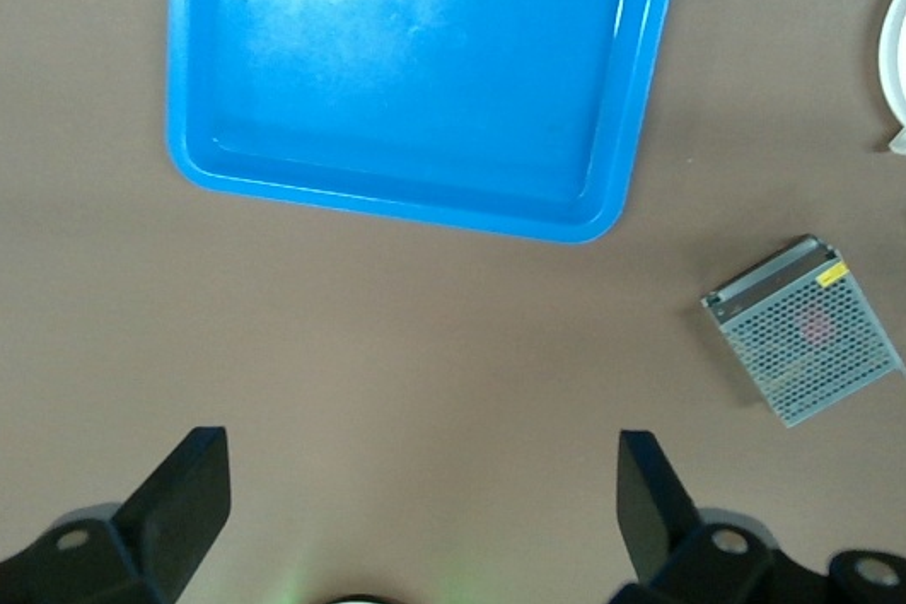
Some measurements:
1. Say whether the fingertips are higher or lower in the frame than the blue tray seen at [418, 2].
Lower.
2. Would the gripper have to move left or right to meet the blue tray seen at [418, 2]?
Left.
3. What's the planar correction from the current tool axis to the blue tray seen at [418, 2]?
2.3 centimetres to the left, then 18.7 centimetres up.
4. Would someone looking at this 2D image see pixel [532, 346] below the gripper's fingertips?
No.
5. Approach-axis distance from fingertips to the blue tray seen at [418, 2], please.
About 32.6 centimetres.
